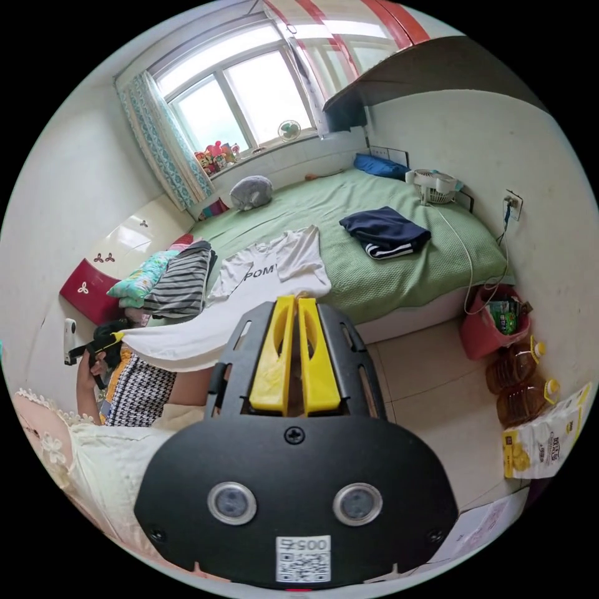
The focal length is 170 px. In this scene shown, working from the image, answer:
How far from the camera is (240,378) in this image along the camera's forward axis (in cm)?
6.6

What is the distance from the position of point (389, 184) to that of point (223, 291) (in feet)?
3.566

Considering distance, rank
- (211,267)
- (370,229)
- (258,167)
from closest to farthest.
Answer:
(370,229)
(211,267)
(258,167)

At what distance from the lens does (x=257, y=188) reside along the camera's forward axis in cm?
117.8

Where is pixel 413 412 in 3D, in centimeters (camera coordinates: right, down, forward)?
(44.9, 43.4, 53.1)

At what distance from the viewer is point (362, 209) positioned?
708 millimetres

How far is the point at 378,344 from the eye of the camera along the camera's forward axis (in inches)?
29.99

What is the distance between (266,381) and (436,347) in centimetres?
88.0

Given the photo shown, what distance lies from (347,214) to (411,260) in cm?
39.9

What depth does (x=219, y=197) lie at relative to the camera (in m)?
1.538

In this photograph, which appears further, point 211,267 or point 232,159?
point 232,159

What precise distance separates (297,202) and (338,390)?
1216 mm

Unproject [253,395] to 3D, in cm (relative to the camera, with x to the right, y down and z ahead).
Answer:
(-1.9, 3.6, 6.2)

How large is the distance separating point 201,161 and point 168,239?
88.6 centimetres

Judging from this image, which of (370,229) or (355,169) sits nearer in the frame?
(370,229)

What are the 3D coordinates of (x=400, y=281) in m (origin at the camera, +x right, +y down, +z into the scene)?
(0.274, -0.064, 0.438)

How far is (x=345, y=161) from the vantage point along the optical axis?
4.313 feet

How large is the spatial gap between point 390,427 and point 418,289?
1.579 ft

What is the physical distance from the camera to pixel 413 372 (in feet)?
2.068

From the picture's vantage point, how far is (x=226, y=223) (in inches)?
52.17

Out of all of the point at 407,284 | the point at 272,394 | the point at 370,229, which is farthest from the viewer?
the point at 370,229

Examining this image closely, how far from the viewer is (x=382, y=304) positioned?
45.4 cm

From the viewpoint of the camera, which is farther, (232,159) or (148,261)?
(232,159)
